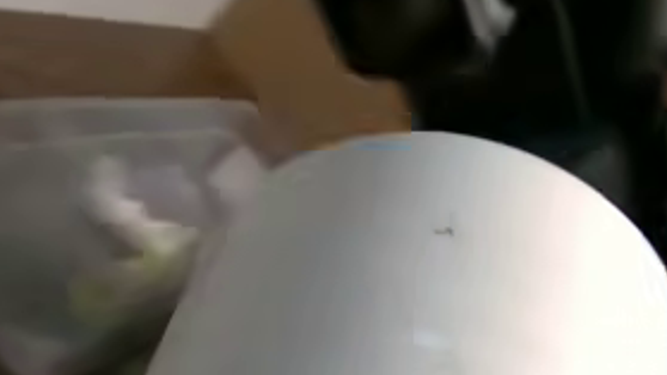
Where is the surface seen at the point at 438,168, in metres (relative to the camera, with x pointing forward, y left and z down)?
(0.099, -0.013, -0.002)

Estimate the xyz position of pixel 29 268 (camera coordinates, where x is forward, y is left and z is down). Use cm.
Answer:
(53.1, 20.3, 5.6)

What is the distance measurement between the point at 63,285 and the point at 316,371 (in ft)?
1.62

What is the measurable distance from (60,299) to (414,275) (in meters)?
0.48

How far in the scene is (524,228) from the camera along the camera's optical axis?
9.3 cm

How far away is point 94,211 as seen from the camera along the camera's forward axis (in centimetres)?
60.2

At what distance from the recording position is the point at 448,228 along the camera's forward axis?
0.297ft

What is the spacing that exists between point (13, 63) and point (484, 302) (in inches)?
28.08

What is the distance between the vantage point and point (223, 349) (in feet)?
0.28

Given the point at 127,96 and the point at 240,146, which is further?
the point at 127,96

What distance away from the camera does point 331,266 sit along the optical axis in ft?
0.29

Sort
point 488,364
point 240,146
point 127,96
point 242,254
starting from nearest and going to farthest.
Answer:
point 488,364 → point 242,254 → point 240,146 → point 127,96

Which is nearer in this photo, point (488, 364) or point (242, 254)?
point (488, 364)

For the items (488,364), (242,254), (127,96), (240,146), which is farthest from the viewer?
(127,96)

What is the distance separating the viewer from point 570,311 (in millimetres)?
86

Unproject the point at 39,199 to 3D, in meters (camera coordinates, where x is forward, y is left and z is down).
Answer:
(0.568, 0.209, 0.010)

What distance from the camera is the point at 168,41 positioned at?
39.26 inches

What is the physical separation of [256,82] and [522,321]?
959 millimetres

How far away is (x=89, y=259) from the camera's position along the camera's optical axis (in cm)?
56.9

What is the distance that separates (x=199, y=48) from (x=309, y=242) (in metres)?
1.00

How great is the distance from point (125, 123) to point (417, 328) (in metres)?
0.55

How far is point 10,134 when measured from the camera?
1.606 ft
